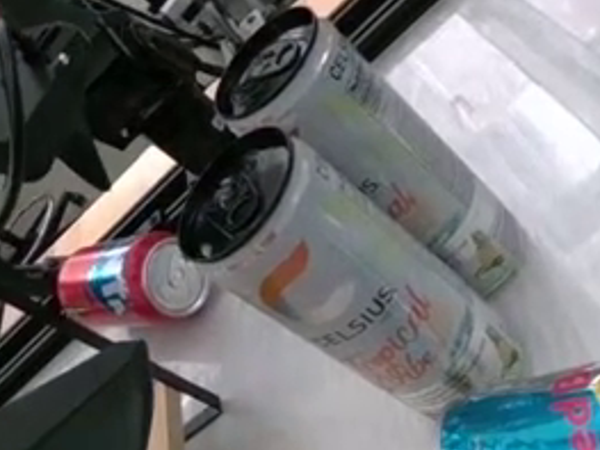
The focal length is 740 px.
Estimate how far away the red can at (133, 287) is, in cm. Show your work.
Real span ≈ 5.8 cm
Edges: (133, 238), (133, 320)
Span in the image = 320 − 238 = 82 px
Depth = focal length × real span ÷ span in the image = 740 × 5.8 ÷ 82 = 52.3 cm
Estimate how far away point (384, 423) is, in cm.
36.9
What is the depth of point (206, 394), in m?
0.472
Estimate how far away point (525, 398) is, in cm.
25.7
